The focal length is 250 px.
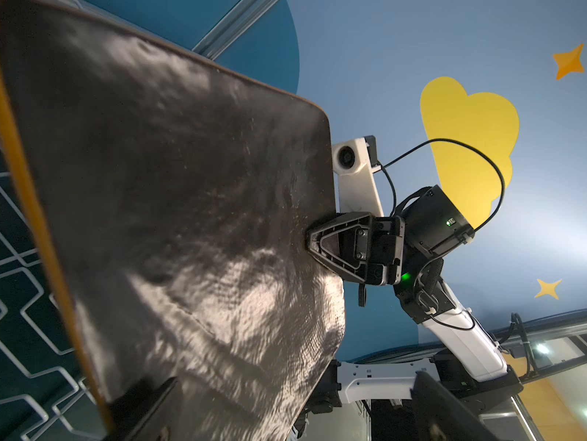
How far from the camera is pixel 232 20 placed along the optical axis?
63.0cm

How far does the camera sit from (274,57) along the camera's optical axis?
0.66 metres

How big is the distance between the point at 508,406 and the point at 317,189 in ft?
1.67

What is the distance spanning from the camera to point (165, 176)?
0.312 ft

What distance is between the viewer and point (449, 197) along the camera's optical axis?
25.67 inches

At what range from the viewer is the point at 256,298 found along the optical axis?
5.62 inches

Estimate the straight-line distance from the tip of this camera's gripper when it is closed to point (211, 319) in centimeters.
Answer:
4.9

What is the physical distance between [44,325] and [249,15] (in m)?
0.68

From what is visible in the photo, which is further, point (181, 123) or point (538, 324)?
point (538, 324)

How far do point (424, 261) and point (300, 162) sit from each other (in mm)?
221

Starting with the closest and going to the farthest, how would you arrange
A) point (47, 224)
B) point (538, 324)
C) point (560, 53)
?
point (47, 224), point (560, 53), point (538, 324)

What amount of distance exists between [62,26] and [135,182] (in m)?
0.04

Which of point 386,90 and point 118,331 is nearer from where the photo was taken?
point 118,331

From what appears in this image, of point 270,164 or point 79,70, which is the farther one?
point 270,164

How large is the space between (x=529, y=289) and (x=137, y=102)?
0.93 metres

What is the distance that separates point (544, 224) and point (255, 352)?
81.2 centimetres

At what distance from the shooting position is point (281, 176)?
166 mm

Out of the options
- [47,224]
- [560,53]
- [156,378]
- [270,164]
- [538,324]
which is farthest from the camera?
[538,324]

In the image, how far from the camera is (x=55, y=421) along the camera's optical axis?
234mm

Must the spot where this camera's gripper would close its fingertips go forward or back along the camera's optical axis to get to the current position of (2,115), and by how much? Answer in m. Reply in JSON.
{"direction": "back", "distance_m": 0.031}

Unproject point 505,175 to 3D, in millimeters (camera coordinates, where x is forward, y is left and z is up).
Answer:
(614, -521, 100)

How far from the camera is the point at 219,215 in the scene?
119 millimetres

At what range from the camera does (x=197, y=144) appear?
0.353 feet

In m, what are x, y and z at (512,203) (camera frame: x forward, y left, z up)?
(0.623, -0.554, 0.039)

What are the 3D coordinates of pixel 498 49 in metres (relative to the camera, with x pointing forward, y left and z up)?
(0.558, -0.438, 0.338)

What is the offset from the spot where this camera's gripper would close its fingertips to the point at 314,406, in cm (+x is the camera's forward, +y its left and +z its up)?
(39.0, -4.4, -29.9)

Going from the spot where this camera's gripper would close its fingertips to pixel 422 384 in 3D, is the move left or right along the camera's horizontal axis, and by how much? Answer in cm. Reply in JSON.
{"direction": "right", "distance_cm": 4.8}
